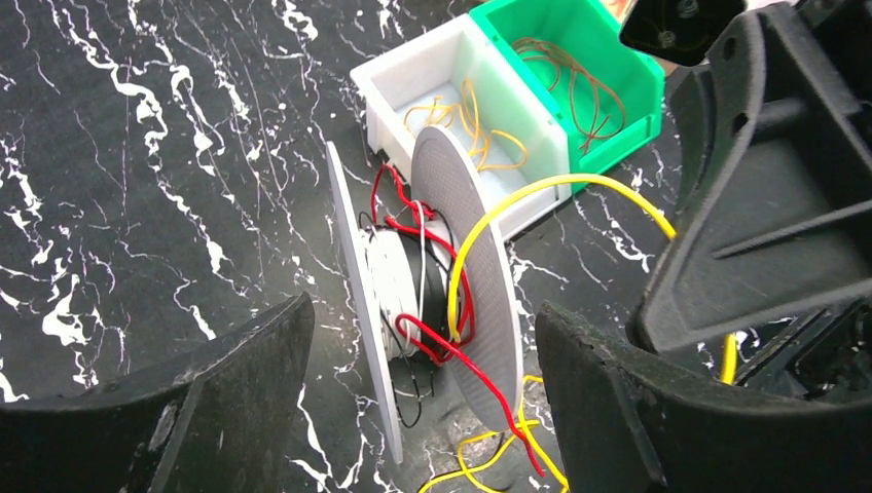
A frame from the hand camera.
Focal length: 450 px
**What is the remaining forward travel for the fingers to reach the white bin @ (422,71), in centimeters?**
30 cm along the approach axis.

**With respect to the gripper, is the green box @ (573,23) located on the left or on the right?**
right

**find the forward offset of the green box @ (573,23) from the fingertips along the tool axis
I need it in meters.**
0.37 m more.

